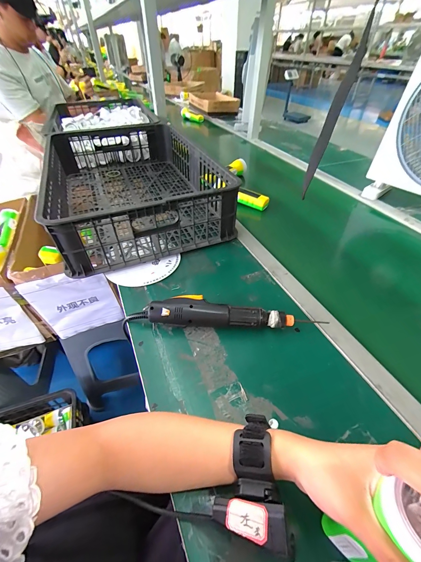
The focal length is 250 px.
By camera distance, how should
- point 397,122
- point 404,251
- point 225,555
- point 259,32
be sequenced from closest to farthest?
point 225,555 < point 397,122 < point 404,251 < point 259,32

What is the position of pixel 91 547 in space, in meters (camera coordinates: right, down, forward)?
(-0.162, 0.363, 0.347)

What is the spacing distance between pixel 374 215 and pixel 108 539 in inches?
39.24

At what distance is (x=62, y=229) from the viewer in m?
0.444

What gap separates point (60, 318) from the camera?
0.668 metres

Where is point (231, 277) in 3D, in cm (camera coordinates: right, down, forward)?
(4.4, -0.8, 53.3)

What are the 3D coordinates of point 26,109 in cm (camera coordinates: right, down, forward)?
(-86.7, -80.7, 120.0)

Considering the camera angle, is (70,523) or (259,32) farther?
(259,32)

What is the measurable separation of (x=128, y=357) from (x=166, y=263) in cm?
92.9

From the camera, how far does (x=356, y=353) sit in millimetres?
401

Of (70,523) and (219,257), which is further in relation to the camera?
(219,257)

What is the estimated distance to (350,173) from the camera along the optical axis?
1.106m

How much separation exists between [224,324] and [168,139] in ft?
2.530

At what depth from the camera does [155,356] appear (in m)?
0.402

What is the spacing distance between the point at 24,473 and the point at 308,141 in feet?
4.551

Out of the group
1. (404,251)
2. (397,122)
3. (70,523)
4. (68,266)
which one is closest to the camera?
(70,523)

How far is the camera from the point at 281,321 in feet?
1.386

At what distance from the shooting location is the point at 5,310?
0.599m

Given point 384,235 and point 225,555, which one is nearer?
point 225,555

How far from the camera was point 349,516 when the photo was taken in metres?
0.174

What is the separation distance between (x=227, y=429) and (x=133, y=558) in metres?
0.284

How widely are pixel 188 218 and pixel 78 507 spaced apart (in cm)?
63.1

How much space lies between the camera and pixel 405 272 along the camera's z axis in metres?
0.829
